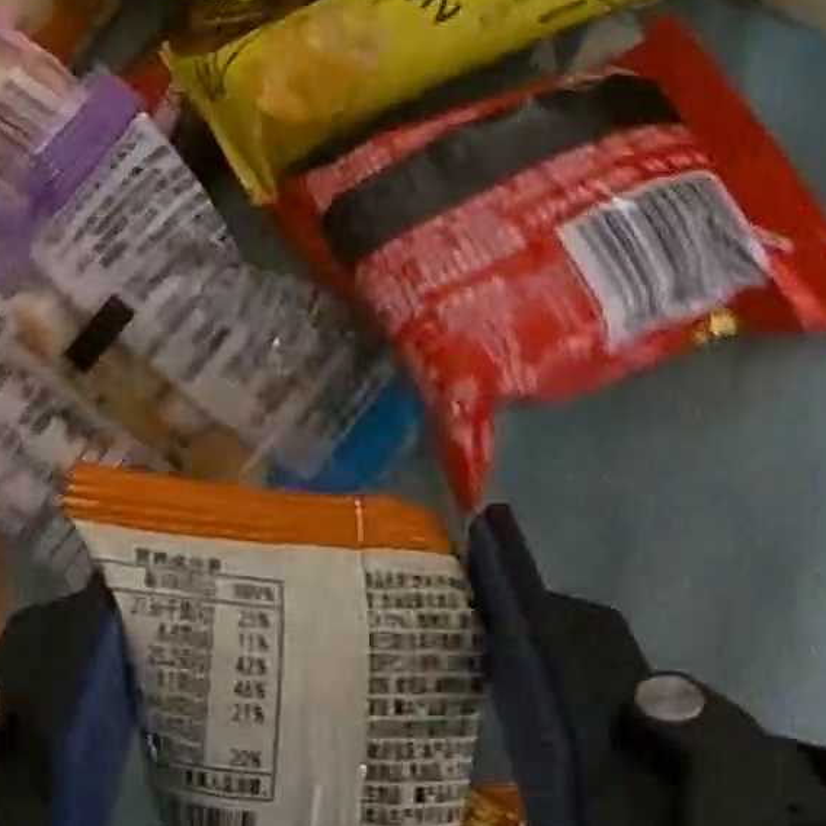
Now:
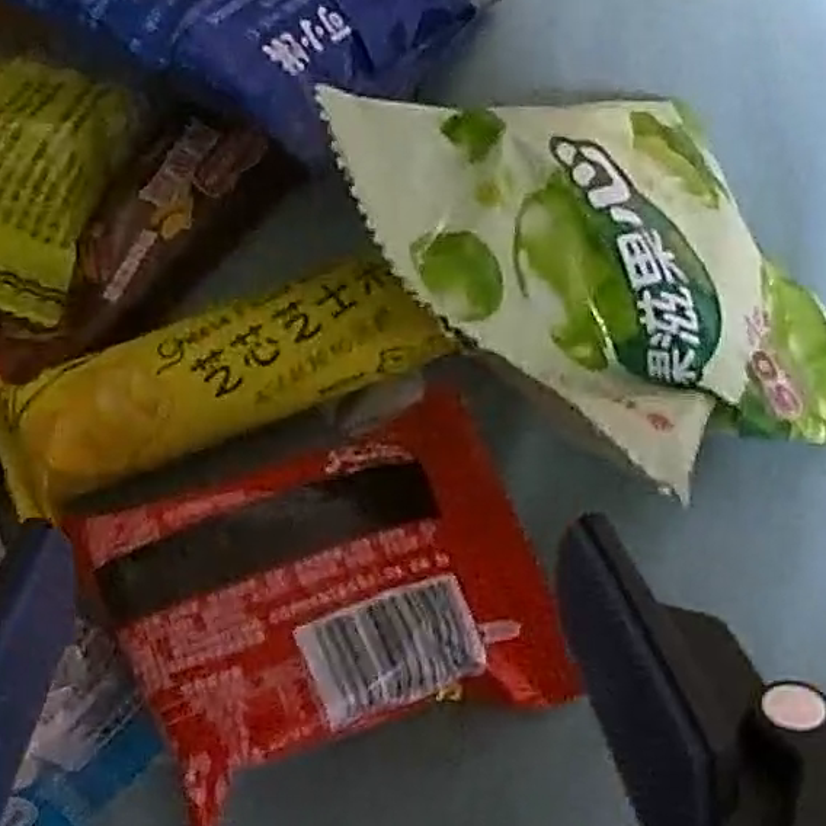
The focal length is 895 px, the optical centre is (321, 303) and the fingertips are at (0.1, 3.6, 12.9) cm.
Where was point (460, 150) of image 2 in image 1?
out of view
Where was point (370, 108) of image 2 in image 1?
out of view
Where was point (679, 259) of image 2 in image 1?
out of view
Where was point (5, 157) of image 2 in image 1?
out of view
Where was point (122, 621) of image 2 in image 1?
[358, 260]
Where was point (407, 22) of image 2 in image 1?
out of view
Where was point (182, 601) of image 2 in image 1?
[425, 220]
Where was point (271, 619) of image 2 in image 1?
[528, 223]
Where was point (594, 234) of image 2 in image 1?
out of view
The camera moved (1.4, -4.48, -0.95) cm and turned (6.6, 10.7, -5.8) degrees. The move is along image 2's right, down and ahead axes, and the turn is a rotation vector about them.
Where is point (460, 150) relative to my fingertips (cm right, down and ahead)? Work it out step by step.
Match in image 1: out of view, so can't triangulate
Estimated depth ≈ 15.7 cm
Right of the camera = (x − centre x) × depth / focal length = (460 − 321) × 15.7 / 895 = 2.4 cm
Down from the camera = (y − centre y) × depth / focal length = (150 − 303) × 15.7 / 895 = -2.7 cm
Offset = (right, down, depth) − fingertips = (2.4, -2.7, 15.7) − (0.1, 3.6, 12.9) = (2.3, -6.3, 2.8) cm
Would closing now pinch that exact spot? no
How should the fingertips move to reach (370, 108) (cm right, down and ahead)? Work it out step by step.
Match in image 1: out of view, so can't triangulate
Estimated depth ≈ 15.3 cm
Right of the camera = (x − centre x) × depth / focal length = (370 − 321) × 15.3 / 895 = 0.8 cm
Down from the camera = (y − centre y) × depth / focal length = (108 − 303) × 15.3 / 895 = -3.3 cm
Offset = (right, down, depth) − fingertips = (0.8, -3.3, 15.3) − (0.1, 3.6, 12.9) = (0.7, -6.9, 2.4) cm
Would closing now pinch that exact spot? no
